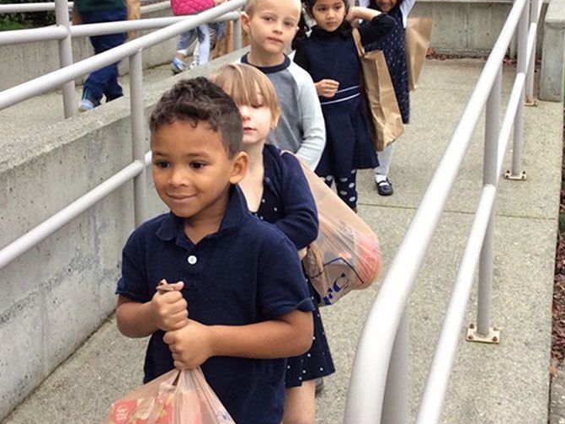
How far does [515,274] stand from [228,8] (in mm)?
1780

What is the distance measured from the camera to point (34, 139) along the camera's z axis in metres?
3.50

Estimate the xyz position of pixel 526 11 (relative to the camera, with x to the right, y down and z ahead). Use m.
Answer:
(1.65, -1.35, 6.90)

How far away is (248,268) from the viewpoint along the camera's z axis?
6.32 ft

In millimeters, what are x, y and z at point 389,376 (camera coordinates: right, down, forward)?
(147, 226, 1412)

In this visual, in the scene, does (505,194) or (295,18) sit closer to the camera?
(295,18)

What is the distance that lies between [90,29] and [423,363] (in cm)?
210

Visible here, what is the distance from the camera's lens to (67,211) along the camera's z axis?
11.1 ft

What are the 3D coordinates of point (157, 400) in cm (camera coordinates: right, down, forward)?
(-22, 33, 180)

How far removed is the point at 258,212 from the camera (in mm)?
2481

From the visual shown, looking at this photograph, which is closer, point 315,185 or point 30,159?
point 315,185

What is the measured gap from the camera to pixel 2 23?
998 cm

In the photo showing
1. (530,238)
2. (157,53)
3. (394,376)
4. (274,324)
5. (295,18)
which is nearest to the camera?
(394,376)

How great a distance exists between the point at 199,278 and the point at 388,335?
702 millimetres

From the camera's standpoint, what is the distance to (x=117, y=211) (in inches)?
155

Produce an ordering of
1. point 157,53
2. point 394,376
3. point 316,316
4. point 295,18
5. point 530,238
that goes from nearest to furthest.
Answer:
point 394,376 → point 316,316 → point 295,18 → point 530,238 → point 157,53

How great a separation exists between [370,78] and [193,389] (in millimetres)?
3135

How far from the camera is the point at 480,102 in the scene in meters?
2.64

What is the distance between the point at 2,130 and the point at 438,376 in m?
3.82

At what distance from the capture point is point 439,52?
1015cm

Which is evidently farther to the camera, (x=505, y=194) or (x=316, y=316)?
(x=505, y=194)

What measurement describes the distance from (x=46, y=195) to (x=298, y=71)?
936 mm

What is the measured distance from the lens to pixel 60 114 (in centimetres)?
604
